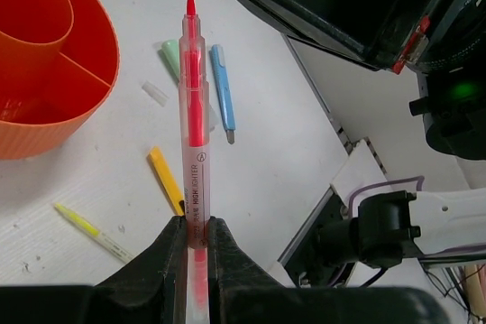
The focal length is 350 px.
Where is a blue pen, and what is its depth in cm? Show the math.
Position in the image: (216, 53)
Edges: (215, 45), (232, 144)
Size in the image = √((232 - 215)² + (144 - 45)²) = 100 px
Actual size ≈ 14.2 cm
Depth = focal length · actual size / size in the image = 350 · 14.2 / 100 = 49.7 cm
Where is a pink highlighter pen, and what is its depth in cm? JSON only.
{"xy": [192, 86], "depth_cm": 11.6}
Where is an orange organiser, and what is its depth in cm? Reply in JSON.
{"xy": [22, 59], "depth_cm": 21.9}
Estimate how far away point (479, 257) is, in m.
0.659
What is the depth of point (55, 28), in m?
0.245
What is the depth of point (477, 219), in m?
0.346
